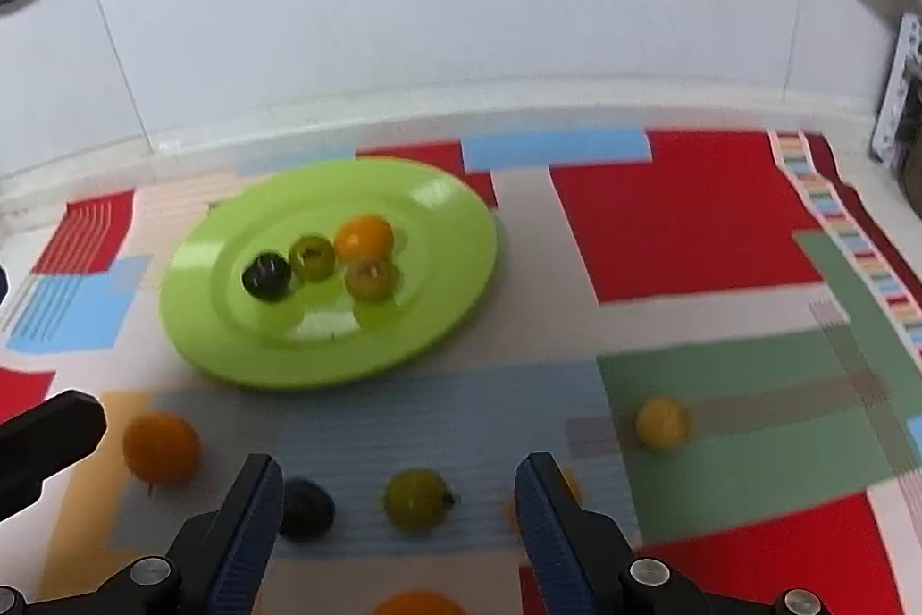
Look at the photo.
(1) Getting the patterned cloth located at (x=704, y=230) to the green fruit located at (x=416, y=498) means moving it which way on screen, right or left?
Solution: left
(2) If the gripper picked up the green fruit located at (x=416, y=498), would it bring it closer to the camera or farther from the camera to place it at the green plate located at (x=443, y=213)?
Solution: farther
(3) From this view, does the green fruit located at (x=416, y=498) appear wider than 1 centimetre? True or false?
Solution: True
(4) Assuming the green plate located at (x=443, y=213) stays put, should the green fruit located at (x=416, y=498) be carried down or up in the picture to reach it?
Solution: up
(5) Left or right: which way does the green plate located at (x=443, y=213) travel to reach the patterned cloth located at (x=704, y=230) in this shot?
Solution: right
(6) Please state whether the green fruit located at (x=416, y=498) is down or up from the patterned cloth located at (x=704, y=230) in the image frame.
Solution: down
